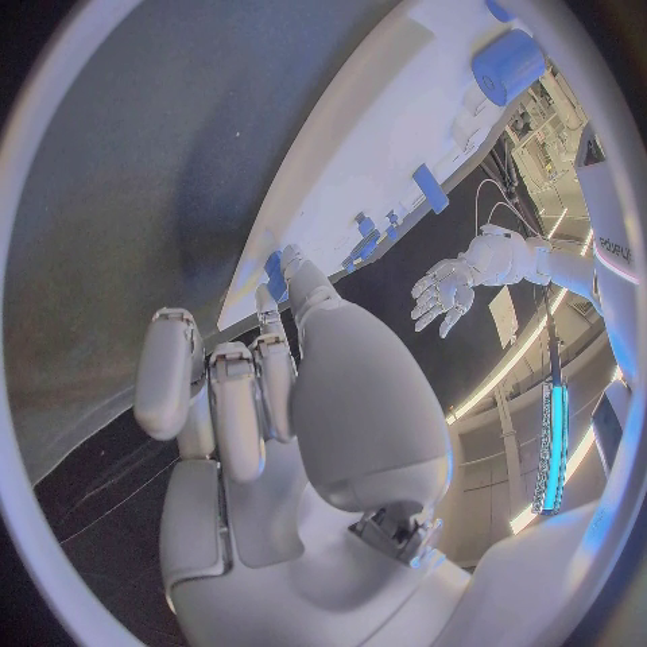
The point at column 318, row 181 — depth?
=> Roughly 71 millimeters
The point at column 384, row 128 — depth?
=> Roughly 61 millimeters
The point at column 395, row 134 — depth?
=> Roughly 68 millimeters
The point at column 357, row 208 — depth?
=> Roughly 129 millimeters
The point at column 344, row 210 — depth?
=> Roughly 118 millimeters
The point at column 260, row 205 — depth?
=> Roughly 87 millimeters
